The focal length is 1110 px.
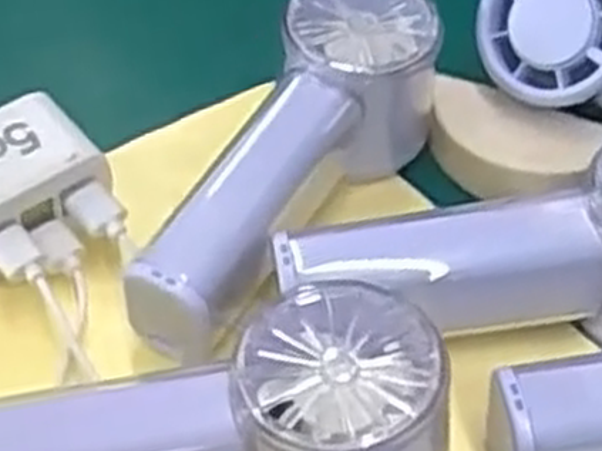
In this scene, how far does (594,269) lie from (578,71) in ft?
0.27

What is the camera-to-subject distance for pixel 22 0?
1.32 meters

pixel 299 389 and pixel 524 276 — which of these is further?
pixel 524 276

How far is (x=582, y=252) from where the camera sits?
34.1 cm

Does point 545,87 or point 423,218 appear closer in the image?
point 423,218

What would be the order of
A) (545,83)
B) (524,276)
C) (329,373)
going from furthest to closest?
(545,83)
(524,276)
(329,373)

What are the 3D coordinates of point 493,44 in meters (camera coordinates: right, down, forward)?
(0.070, -0.066, 0.403)

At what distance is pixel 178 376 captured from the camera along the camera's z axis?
30.0cm

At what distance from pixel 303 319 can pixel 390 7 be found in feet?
0.45

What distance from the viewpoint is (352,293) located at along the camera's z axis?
303mm

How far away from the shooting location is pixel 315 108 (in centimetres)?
37.6

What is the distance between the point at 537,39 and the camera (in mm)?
397

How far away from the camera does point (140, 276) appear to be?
330mm

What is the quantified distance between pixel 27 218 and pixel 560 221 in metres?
0.17

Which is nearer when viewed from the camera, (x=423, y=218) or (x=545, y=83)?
(x=423, y=218)

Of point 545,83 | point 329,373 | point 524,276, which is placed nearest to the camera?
point 329,373

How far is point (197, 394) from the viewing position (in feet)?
0.96

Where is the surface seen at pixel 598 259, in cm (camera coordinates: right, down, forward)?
(9.1, 1.0, 34.2)

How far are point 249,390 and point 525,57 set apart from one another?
17.7 centimetres

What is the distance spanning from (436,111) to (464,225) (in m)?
0.08

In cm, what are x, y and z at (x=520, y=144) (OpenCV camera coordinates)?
(8.0, -3.0, 40.8)

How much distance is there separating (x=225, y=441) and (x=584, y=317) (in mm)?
131

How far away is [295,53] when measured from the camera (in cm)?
38.7
